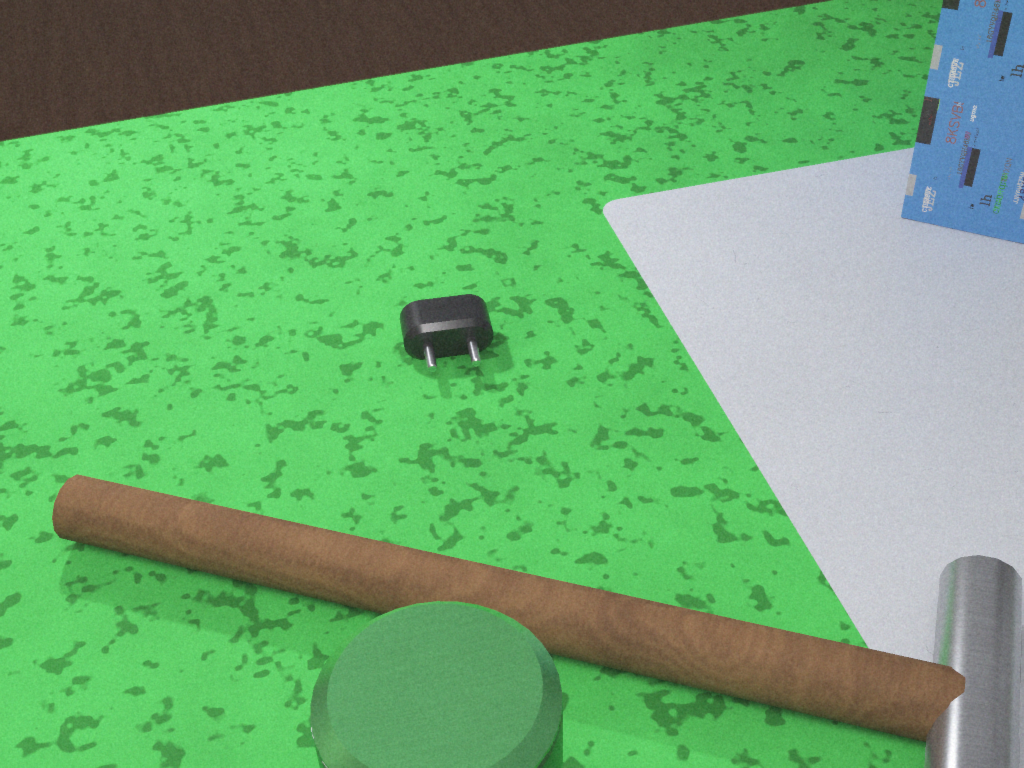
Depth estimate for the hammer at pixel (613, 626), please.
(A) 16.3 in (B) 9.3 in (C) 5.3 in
(A) 16.3 in
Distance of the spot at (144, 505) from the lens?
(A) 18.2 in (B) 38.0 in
(A) 18.2 in
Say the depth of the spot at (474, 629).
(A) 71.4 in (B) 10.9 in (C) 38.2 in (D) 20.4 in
(B) 10.9 in
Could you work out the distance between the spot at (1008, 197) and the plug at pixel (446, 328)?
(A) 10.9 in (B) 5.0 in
(A) 10.9 in
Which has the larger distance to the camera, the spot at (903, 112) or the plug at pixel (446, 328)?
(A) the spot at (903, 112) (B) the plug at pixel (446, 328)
(A) the spot at (903, 112)
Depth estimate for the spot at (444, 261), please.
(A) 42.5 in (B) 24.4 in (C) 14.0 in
(B) 24.4 in
